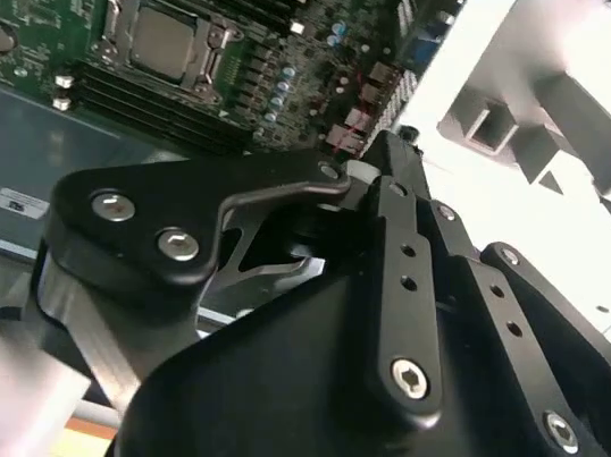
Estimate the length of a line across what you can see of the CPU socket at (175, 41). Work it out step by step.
Actual size ≈ 8.5 cm
Opposite edges: (106, 18), (222, 57)
Apparent size = sqrt((222 - 106)^2 + (57 - 18)^2) = 122 px
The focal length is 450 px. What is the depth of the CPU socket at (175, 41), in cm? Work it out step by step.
Distance = focal length * actual size / apparent size = 450 * 8.5 / 122 = 31.4 cm
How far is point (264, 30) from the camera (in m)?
0.326
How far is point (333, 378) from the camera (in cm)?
6.8
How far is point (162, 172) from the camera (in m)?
0.087
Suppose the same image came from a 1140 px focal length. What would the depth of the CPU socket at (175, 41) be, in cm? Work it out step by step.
Distance = focal length * actual size / apparent size = 1140 * 8.5 / 122 = 79.4 cm
